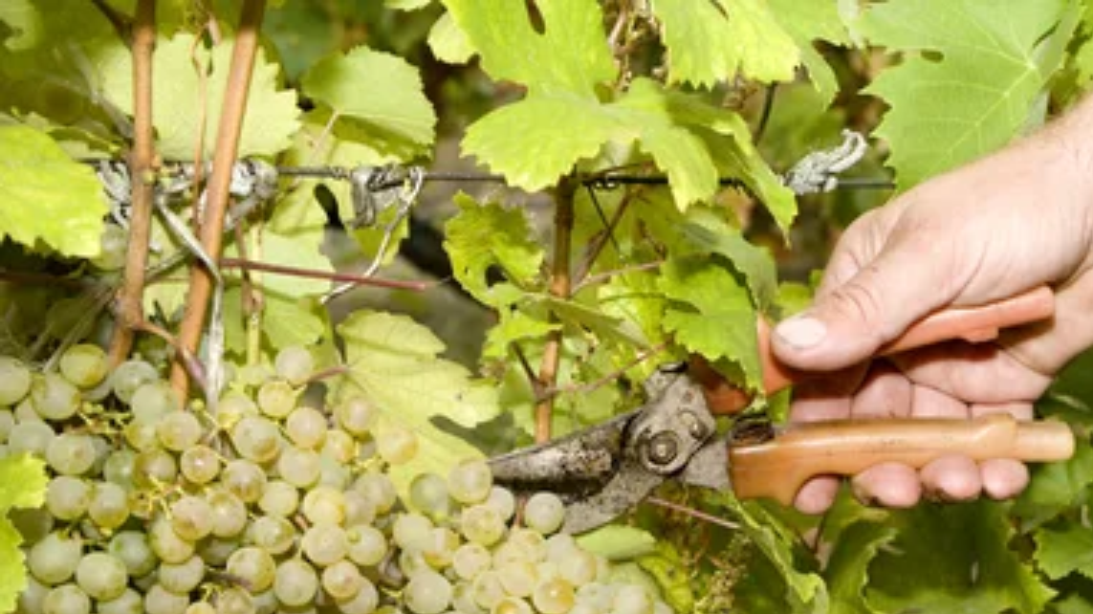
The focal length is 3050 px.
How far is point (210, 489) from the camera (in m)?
1.022
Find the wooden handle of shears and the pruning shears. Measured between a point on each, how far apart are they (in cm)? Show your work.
Wooden handle of shears: pixel (887, 446), depth ≈ 113.1 cm
Pruning shears: pixel (773, 449), depth ≈ 111.2 cm
Difference across the image ≈ 4.2 cm
Depth difference = 113.1 - 111.2 = 1.9 cm
Distance = sqrt(difference across the image^2 + depth difference^2) = sqrt(4.2^2 + 1.9^2) = 4.6 cm
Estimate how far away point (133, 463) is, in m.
1.021
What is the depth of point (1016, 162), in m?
1.185
